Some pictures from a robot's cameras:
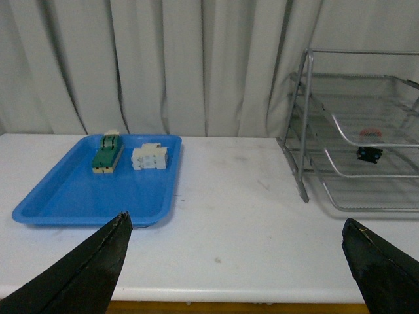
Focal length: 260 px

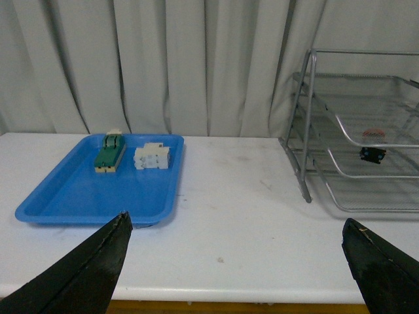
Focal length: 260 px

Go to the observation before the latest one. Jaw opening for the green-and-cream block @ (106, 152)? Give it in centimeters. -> 5.5
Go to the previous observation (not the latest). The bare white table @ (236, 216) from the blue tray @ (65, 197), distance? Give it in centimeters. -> 34.7
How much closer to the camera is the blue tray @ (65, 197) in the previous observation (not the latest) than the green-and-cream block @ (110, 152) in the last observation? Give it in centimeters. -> 8.6
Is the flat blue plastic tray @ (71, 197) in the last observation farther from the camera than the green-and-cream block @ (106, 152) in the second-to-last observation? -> no
